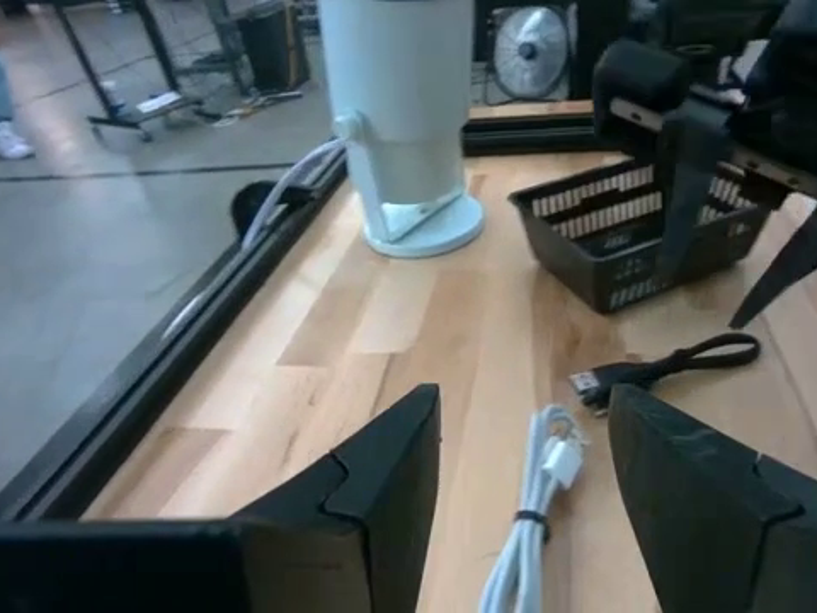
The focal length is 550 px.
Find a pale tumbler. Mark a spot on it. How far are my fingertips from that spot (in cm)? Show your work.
Where the fingertips would meet: pixel (527, 408), depth ≈ 11.0 cm
Pale tumbler: pixel (409, 118), depth ≈ 37.8 cm
Ahead = object depth − fingertip depth = 37.8 − 11.0 = 26.8 cm
Right of the fingertips ≈ -5.6 cm
Down from the fingertips ≈ -15.2 cm
Straight-line distance = √(ahead² + right² + down²) = √(26.8² + (-5.6)² + (-15.2)²) = 31.3 cm
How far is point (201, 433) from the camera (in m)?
0.320
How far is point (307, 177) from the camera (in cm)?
50.6
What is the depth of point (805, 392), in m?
0.292
